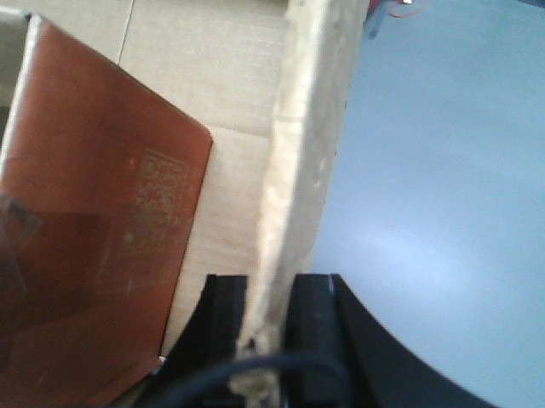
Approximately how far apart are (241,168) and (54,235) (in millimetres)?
151

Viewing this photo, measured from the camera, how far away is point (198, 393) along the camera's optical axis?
7.5 centimetres

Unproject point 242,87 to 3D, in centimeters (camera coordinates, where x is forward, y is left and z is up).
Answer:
(28.5, 2.0, 6.9)

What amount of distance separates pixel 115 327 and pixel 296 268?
134mm

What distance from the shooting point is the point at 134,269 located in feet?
0.70

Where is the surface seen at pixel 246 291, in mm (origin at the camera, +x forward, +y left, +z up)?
(102, 6, -25)

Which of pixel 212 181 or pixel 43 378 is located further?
pixel 212 181

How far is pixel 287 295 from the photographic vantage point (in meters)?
0.10

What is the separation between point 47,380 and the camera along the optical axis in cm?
16.8

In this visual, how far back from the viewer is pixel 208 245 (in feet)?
0.92

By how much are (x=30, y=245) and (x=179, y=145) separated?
10.7cm

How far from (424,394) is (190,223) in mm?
225

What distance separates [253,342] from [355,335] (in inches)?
0.85

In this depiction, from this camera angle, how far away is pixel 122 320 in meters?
0.21

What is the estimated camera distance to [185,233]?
0.27m

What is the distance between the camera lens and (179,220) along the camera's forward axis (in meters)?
0.26

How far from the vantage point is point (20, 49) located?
5.54 inches

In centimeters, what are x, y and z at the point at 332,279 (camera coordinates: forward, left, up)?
(10.9, -1.6, -2.3)

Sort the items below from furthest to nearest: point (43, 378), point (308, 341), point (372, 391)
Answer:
point (43, 378), point (308, 341), point (372, 391)

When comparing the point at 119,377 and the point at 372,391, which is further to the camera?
the point at 119,377

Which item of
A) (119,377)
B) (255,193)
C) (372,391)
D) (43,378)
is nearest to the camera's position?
(372,391)

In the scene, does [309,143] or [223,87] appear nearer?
[309,143]

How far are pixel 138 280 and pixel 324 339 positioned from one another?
6.23 inches
